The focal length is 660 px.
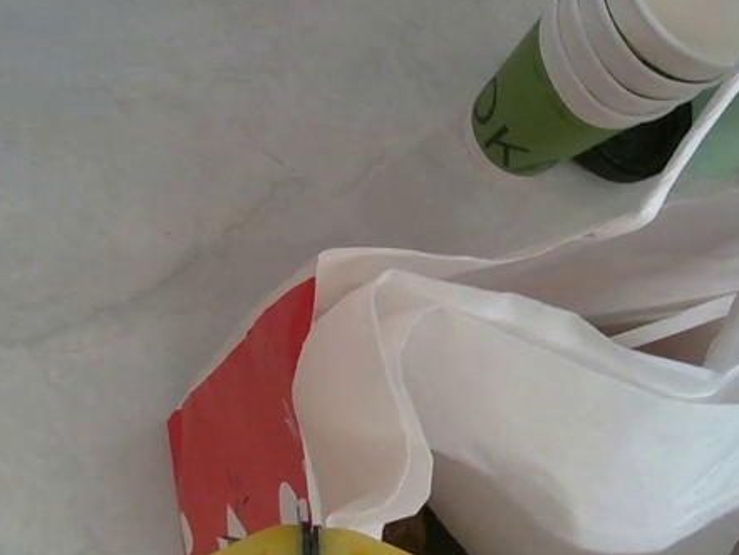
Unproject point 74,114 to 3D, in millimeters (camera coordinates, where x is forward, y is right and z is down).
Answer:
(346, -159, -88)

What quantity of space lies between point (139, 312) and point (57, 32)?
0.163 metres

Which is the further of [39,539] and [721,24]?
[721,24]

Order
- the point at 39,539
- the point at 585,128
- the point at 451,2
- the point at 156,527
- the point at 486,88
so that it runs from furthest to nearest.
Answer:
1. the point at 451,2
2. the point at 486,88
3. the point at 585,128
4. the point at 156,527
5. the point at 39,539

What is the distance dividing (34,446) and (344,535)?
0.874 ft

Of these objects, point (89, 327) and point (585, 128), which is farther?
point (585, 128)

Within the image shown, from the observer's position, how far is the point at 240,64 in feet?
1.287

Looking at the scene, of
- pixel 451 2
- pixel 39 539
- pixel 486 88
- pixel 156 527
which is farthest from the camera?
pixel 451 2

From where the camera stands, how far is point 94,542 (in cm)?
29.4

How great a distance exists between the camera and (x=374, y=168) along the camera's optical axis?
409 millimetres

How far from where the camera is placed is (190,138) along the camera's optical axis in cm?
36.7

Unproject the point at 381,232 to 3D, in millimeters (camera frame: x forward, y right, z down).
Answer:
(399, 6, -27)

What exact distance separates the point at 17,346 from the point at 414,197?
24.1 centimetres

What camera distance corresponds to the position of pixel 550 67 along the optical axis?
348 millimetres

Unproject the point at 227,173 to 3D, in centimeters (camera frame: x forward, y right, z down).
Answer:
(37.0, -8.1, -5.8)

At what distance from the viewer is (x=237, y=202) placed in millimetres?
368

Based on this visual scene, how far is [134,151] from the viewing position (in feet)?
1.159

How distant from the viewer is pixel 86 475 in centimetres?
30.1

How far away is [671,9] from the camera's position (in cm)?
30.6

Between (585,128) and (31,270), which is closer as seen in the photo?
(31,270)

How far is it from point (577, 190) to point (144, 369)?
12.18 inches

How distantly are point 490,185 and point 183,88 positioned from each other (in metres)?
0.201

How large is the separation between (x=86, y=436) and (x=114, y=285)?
3.05 inches
